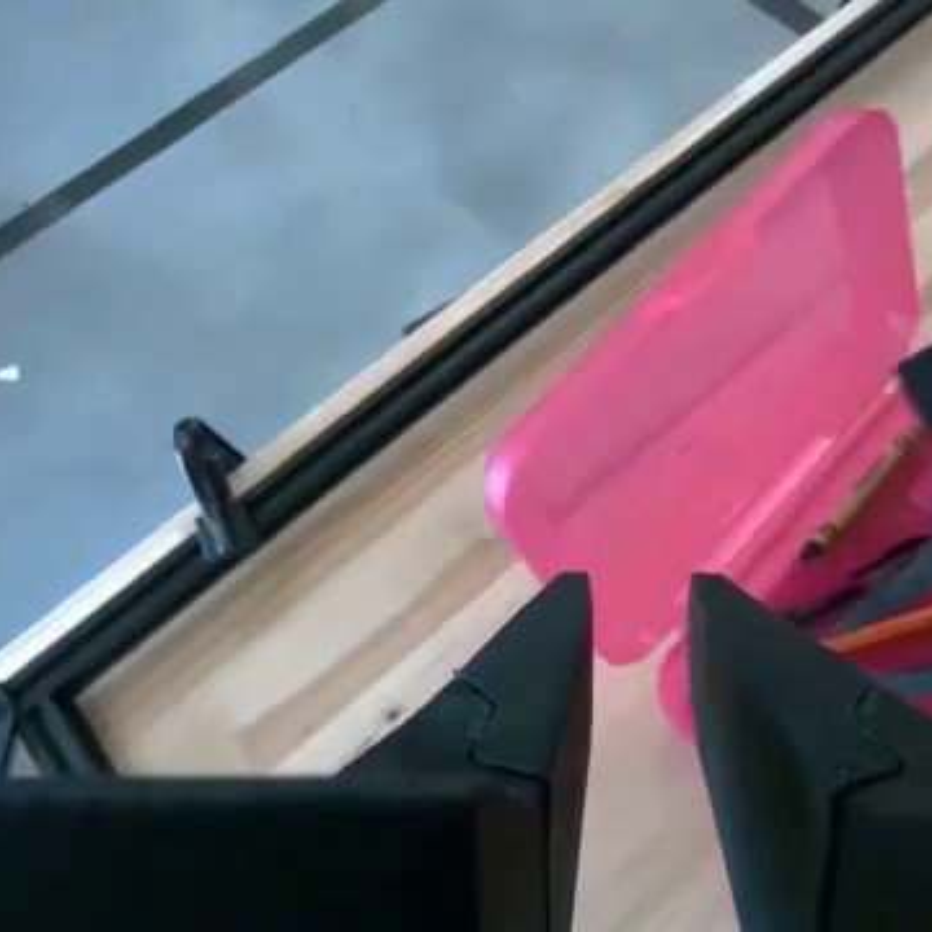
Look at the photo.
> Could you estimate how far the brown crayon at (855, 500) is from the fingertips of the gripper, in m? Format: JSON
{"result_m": 0.33}
